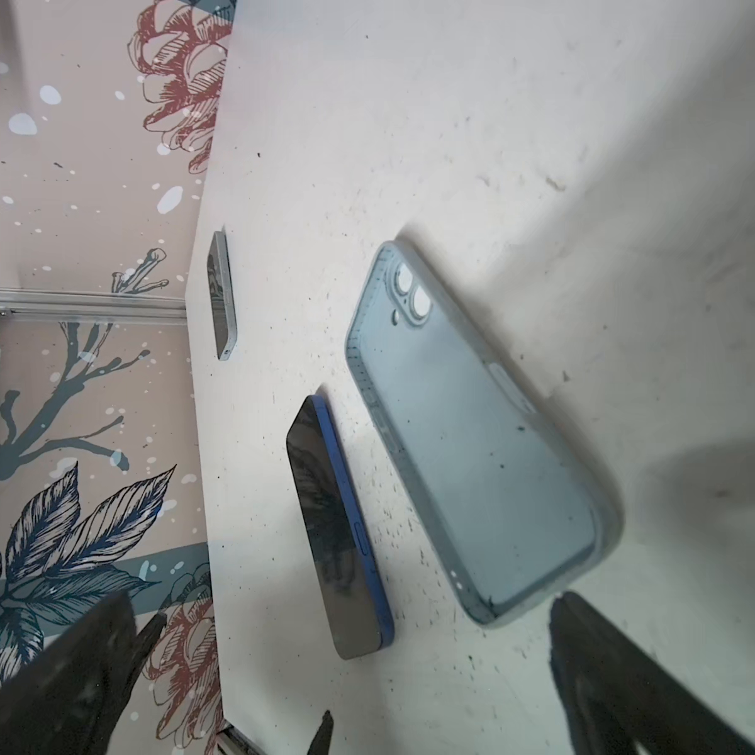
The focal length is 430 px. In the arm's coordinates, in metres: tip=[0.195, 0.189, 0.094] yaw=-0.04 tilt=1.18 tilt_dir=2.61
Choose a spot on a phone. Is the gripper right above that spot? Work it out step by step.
Phone: pixel (350, 580)
Going straight down, the gripper lands at: (584, 543)
Error right in the picture ≈ -0.138 m
Error up in the picture ≈ -0.069 m
Picture right, in the arm's axes = (cos(yaw), sin(yaw)) = (cos(-0.04), sin(-0.04)) = (0.999, -0.040)
Picture up, in the arm's axes = (-sin(yaw), cos(yaw)) = (0.040, 0.999)
Move = error right × picture right + error up × picture up = -0.138 × (0.999, -0.040) + (-0.069) × (0.040, 0.999) = (-0.141, -0.063) m
Goal = tip + move = (0.195, 0.189) + (-0.141, -0.063) = (0.054, 0.126) m
Length of the move = √((-0.141)² + (-0.063)²) = 0.154 m
Lined up (within 0.02 m)? 0.154 ≥ 0.02, so no
